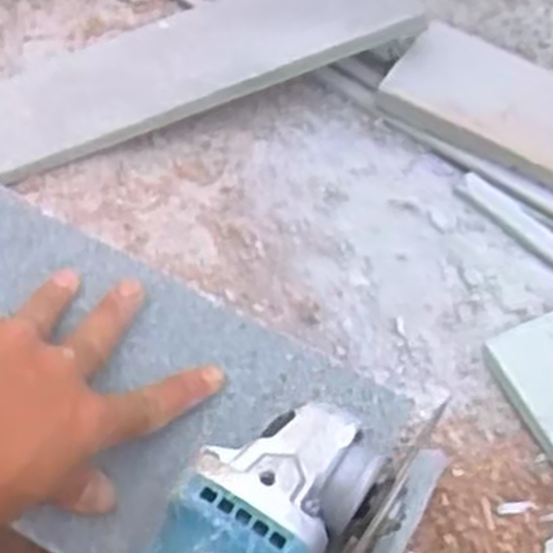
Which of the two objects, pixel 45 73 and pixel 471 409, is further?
pixel 45 73

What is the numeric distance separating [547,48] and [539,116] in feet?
0.260

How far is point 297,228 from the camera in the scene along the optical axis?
0.616m

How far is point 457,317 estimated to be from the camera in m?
0.597

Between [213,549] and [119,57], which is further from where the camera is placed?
[119,57]

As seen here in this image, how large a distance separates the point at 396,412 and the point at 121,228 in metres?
0.216

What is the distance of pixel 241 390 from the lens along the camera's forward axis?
1.601 ft

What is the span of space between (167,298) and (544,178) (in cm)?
26.6

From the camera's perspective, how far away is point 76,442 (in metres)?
0.405

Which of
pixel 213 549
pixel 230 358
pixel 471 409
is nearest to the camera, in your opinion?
pixel 213 549

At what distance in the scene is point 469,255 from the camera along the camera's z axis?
2.027 feet

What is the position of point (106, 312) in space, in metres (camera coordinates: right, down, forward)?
(-0.084, 0.018, 0.489)

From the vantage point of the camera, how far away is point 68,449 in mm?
402

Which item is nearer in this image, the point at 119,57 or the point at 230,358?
the point at 230,358

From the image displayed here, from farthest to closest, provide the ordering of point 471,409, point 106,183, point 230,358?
point 106,183 > point 471,409 > point 230,358

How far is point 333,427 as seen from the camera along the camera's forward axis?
42.5 centimetres

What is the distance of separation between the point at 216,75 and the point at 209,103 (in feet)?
0.059

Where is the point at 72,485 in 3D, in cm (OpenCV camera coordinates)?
(-9.4, 9.7, 45.1)

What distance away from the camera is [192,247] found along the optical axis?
0.601m

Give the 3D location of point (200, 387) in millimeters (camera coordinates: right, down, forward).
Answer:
(-37, 53, 477)

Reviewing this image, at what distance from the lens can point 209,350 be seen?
1.621ft

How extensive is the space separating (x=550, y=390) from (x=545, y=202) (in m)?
0.130

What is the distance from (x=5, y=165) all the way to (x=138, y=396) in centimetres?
24.0
